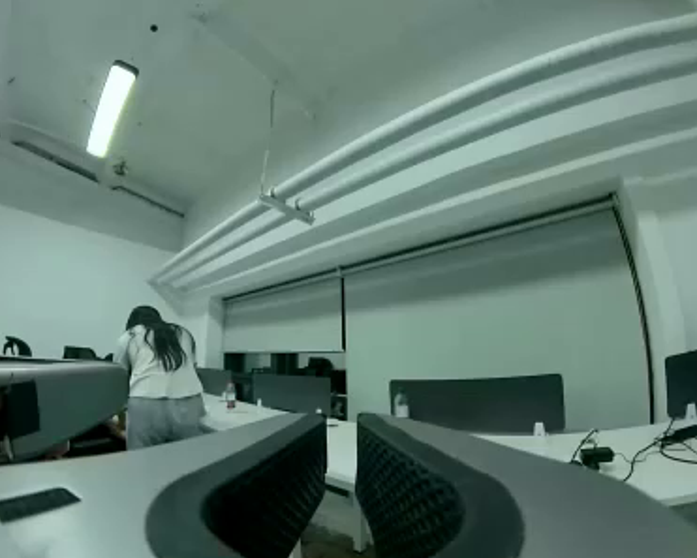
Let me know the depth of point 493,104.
around 129 cm
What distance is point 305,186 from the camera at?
around 154 cm
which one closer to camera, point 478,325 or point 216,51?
point 478,325
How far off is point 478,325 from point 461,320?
around 10 cm
